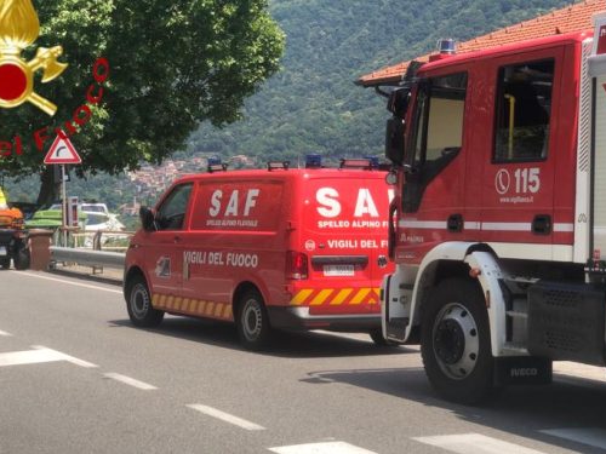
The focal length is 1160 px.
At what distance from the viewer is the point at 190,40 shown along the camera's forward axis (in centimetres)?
3868

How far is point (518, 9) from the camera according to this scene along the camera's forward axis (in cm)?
7095

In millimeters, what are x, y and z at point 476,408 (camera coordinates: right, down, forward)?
(1296, 1355, 8616)

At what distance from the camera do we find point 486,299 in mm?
8334

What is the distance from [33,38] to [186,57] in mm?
5648

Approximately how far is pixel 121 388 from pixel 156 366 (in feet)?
4.42

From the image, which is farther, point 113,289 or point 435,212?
point 113,289

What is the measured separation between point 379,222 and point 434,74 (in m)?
3.06

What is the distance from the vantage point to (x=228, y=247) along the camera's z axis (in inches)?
493

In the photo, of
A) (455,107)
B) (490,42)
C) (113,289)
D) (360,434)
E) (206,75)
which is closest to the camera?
(360,434)

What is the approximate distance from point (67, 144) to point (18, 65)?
1156 cm

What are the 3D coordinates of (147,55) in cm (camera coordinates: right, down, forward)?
(-507, -561, 3782)

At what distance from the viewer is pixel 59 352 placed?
11.8m

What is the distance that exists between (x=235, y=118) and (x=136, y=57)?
6086 millimetres

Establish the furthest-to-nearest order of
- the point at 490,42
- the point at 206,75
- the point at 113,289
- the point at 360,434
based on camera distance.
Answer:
the point at 206,75
the point at 490,42
the point at 113,289
the point at 360,434

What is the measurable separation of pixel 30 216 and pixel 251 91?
8.99 meters

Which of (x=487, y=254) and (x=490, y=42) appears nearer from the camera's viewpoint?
(x=487, y=254)

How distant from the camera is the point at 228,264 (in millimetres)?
12496

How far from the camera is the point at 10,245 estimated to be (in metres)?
27.6

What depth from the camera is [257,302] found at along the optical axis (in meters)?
12.1

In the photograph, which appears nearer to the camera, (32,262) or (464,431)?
(464,431)

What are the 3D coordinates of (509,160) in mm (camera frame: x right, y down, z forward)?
(1491, -481, 8340)

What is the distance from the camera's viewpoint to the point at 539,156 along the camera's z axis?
8.06 meters
